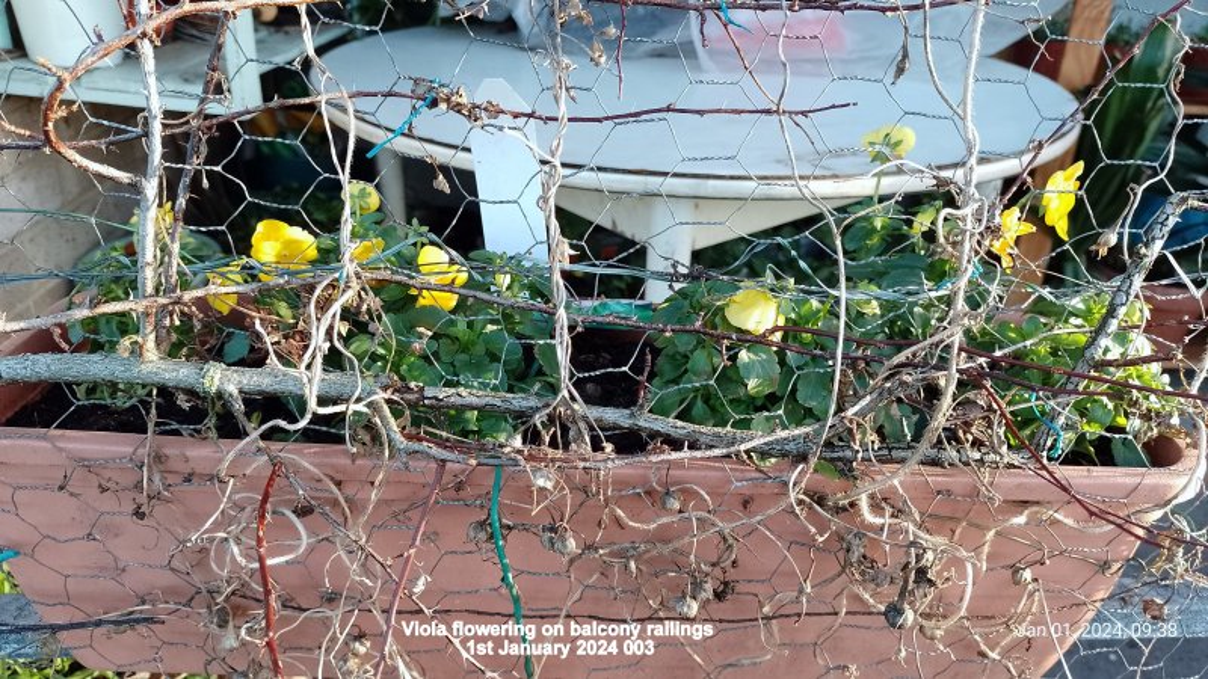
Input: The yellow viola flower at (x=1062, y=198) or the round table top: which one is farther away from the camera?
Output: The round table top.
Input: What's the distance from my viewpoint to the blue wire tie at (x=408, y=119)? Round it.
Output: 32 inches.
Input: Could you check if the spot at (x=645, y=483) is closer to the camera than 50 inches?
Output: Yes.
Input: Along the viewing direction, how far away is the spot at (x=1010, y=454)? Round it.
Output: 34 inches.
Input: Using depth, how far is the spot at (x=645, y=483) from the round table top at (x=704, y=136)? Round it.
Output: 17 inches.
Input: Quick one: depth of the spot at (x=953, y=459)? Round it.
Output: 34 inches.
